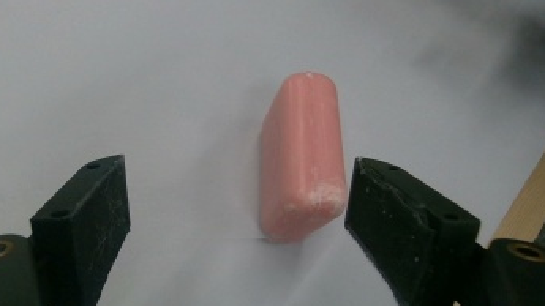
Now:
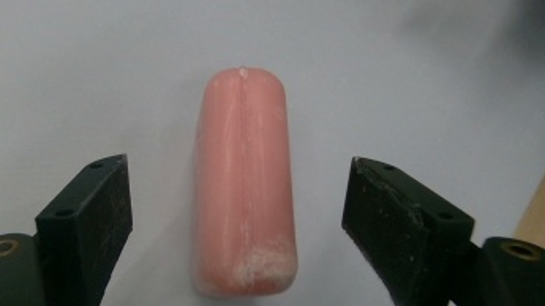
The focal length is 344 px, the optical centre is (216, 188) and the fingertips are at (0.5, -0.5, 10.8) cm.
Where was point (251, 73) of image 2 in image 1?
[316, 76]
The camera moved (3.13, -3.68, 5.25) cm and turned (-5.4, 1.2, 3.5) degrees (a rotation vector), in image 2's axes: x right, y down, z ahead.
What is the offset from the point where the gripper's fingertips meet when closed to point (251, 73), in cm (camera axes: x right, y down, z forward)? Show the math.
In image 1: (316, 76)
Lens distortion: small
Corrected for the turn = (316, 76) rotated by (5.4, -1.2, -3.5) degrees = (304, 34)
Parallax in x = 304 − 251 = 53 px
Pixels from centre = 304 − 216 = 88 px
Depth = (focal length × move right − pixels from centre × move ahead) / parallax = (344 × 3.13 − 88 × 5.25) / 53 = (1076.72 − 462) / 53 = 614.72 / 53 = 11.6 cm
Right of the camera = (x − centre x) × depth / focal length = (251 − 216) × 11.6 / 344 = 1.2 cm
Down from the camera = (y − centre y) × depth / focal length = (73 − 188) × 11.6 / 344 = -3.9 cm
From the fingertips = (right, down, depth) − fingertips = (1.2, -3.9, 11.6) − (0.5, -0.5, 10.8) = (0.7, -3.4, 0.8) cm
Between the fingers? no
